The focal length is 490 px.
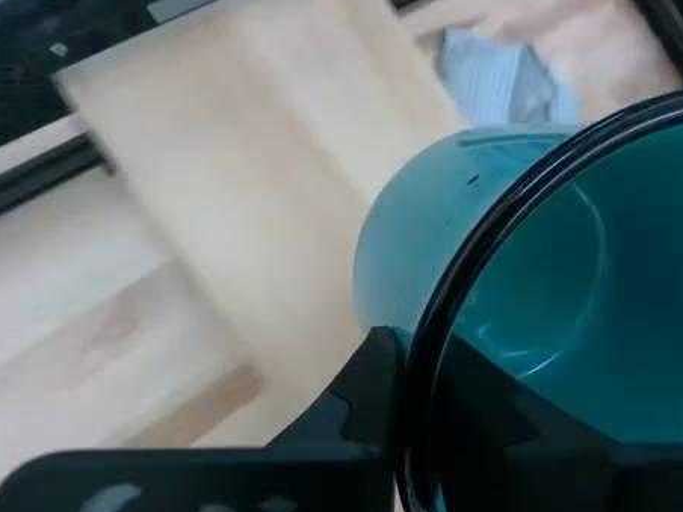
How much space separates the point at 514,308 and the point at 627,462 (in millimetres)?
139

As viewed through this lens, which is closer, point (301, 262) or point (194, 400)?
point (301, 262)

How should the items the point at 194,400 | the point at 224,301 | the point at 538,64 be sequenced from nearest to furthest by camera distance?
the point at 224,301, the point at 194,400, the point at 538,64

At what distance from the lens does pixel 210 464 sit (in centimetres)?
3.5

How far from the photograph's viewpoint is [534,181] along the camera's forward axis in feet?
0.251

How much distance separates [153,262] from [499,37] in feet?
1.387

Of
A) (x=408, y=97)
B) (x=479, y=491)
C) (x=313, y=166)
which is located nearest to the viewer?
(x=479, y=491)

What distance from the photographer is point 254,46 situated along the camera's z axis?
0.971 feet

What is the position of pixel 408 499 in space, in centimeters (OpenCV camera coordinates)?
(1.2, 4.2, 8.3)

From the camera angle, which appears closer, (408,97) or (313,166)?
(313,166)

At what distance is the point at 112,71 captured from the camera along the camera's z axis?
0.272 metres

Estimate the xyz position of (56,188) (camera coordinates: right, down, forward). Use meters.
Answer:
(-0.224, -0.053, 0.394)

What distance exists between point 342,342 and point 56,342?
0.237 m

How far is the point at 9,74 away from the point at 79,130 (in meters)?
0.055

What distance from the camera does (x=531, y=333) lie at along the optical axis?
6.62 inches

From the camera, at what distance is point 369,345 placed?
0.317ft

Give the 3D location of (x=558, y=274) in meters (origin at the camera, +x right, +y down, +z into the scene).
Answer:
(0.075, 0.006, 0.166)

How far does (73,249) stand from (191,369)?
5.14 inches

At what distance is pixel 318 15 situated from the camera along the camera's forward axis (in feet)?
1.021

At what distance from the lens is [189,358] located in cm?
39.6

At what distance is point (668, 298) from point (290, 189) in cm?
19.9

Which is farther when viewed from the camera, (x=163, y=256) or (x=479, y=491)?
(x=163, y=256)

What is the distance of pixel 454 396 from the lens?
2.91 inches
